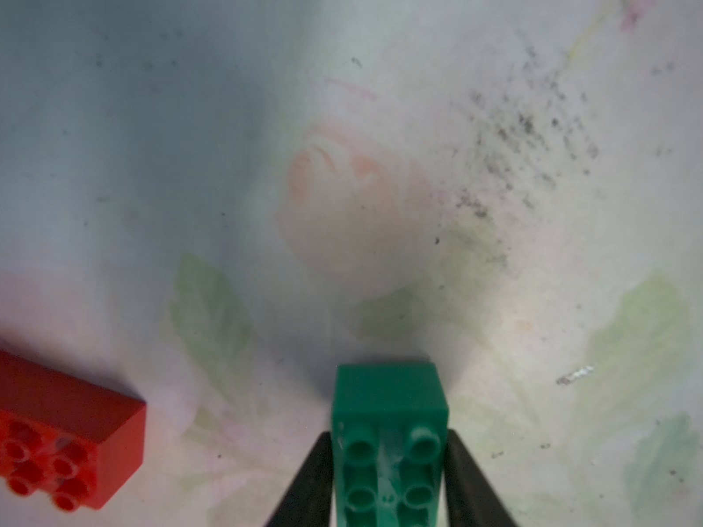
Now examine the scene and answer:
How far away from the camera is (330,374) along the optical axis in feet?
0.344

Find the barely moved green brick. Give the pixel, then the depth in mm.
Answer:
(389, 397), 82 mm

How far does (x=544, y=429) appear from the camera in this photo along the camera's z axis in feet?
0.314

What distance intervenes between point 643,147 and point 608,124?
1.1 centimetres

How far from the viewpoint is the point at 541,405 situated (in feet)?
0.307

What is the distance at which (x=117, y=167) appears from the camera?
9.8 centimetres

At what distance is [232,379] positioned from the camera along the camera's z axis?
0.371 ft

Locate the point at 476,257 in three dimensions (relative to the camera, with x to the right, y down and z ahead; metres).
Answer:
(0.038, -0.002, 0.085)

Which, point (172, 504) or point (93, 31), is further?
point (172, 504)

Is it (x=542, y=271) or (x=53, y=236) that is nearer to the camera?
(x=542, y=271)

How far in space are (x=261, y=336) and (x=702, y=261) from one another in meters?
0.135

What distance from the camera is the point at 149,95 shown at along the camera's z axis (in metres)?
0.091

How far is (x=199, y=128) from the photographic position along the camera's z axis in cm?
9.0

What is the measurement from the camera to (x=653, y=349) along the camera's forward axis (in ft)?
0.269

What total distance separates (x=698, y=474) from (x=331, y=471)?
5.05 inches

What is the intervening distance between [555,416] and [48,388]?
0.180 meters

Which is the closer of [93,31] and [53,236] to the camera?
[93,31]

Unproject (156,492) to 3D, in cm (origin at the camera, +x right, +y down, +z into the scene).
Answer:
(-8.6, 9.5, 13.8)
